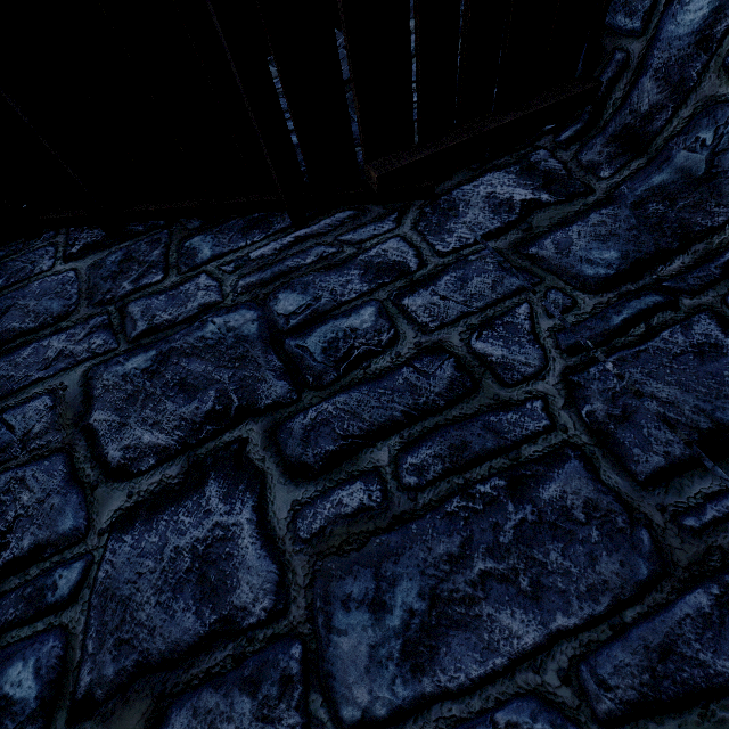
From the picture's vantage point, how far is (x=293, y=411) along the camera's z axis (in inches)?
69.6

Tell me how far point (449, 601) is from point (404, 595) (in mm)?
155

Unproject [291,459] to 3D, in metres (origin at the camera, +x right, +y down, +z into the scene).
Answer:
(-0.33, 0.43, 1.64)

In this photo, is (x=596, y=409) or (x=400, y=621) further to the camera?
(x=596, y=409)

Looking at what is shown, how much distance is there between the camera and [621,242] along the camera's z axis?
2002 millimetres

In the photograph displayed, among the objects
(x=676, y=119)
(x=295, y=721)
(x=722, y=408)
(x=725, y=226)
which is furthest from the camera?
(x=676, y=119)

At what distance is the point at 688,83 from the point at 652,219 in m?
0.70

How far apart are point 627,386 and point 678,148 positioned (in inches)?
59.6

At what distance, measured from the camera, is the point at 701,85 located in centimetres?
190

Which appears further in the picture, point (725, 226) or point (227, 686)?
point (725, 226)

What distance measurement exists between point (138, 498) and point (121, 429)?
0.41 metres

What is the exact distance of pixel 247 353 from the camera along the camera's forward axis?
2.00m

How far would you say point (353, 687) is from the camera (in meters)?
1.20

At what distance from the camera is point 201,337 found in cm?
212

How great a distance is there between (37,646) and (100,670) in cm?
31

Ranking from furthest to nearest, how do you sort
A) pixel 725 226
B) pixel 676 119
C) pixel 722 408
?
pixel 676 119 > pixel 725 226 > pixel 722 408

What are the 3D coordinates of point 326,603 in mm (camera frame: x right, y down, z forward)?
(-140, 873, 1334)

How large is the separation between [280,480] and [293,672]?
0.66 metres

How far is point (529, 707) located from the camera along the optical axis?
3.64 feet

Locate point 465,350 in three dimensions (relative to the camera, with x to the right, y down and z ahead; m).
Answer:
(0.50, -0.07, 1.80)

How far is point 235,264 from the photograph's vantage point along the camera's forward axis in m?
2.41

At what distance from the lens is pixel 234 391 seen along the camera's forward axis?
6.18ft
